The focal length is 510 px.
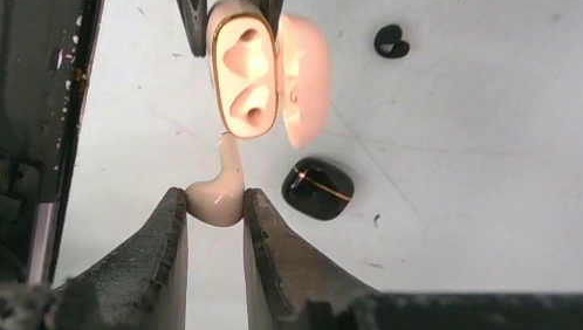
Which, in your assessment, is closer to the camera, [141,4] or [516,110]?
[141,4]

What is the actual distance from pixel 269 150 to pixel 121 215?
0.13 meters

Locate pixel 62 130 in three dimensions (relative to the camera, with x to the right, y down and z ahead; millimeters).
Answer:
(-170, -25, 354)

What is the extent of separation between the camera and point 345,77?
38.3 cm

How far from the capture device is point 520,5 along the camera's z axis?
38.6 centimetres

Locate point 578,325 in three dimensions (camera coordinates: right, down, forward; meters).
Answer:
(0.018, 0.010, 0.036)

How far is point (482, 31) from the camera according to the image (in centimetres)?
38.9

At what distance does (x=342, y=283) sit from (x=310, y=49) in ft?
0.34

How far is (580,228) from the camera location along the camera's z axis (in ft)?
1.60

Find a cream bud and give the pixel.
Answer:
(224, 192)

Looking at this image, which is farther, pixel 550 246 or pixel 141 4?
pixel 550 246

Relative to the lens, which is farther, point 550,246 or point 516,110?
point 550,246

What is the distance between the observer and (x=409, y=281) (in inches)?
18.83

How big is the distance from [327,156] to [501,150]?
0.14 meters

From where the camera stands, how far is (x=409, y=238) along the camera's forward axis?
18.01 inches

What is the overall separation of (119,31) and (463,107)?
267 mm

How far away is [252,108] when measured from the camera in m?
0.20

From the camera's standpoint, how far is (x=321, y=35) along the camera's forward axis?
172mm
